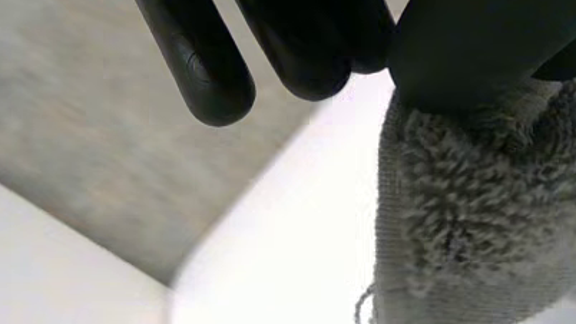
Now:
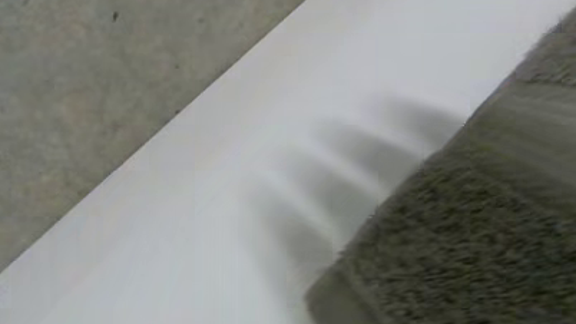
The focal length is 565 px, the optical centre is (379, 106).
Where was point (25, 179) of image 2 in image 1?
[245, 140]
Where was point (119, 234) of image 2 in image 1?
[318, 169]
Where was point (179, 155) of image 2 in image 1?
[346, 117]
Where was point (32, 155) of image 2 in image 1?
[248, 124]
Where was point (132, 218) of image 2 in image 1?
[324, 159]
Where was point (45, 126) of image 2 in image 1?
[254, 104]
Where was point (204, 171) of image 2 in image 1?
[366, 126]
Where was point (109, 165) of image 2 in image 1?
[295, 127]
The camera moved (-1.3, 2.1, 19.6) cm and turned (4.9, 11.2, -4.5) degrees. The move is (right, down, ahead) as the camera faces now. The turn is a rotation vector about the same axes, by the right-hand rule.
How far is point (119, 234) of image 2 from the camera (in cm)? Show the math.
In image 1: (318, 169)
Lens distortion: small
With the camera's turn undone = (318, 169) rotated by (-4.9, -11.2, 4.5) degrees = (194, 213)
Shift in x = 194 - 119 = 75 px
Pixels from centre = 194 - 379 = -185 px
Depth = (focal length * move right - pixels from centre * move ahead) / shift = (565 * (-1.3) - (-185) * 19.6) / 75 = (-734.5 - (-3626)) / 75 = 2891.5 / 75 = 38.6 cm
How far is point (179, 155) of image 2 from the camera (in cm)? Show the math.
In image 1: (346, 117)
Lens distortion: small
With the camera's turn undone = (346, 117) rotated by (-4.9, -11.2, 4.5) degrees = (229, 160)
Shift in x = 229 - 179 = 50 px
Pixels from centre = 229 - 379 = -150 px
Depth = (focal length * move right - pixels from centre * move ahead) / shift = (565 * (-1.3) - (-150) * 19.6) / 50 = (-734.5 - (-2940)) / 50 = 2205.5 / 50 = 44.1 cm
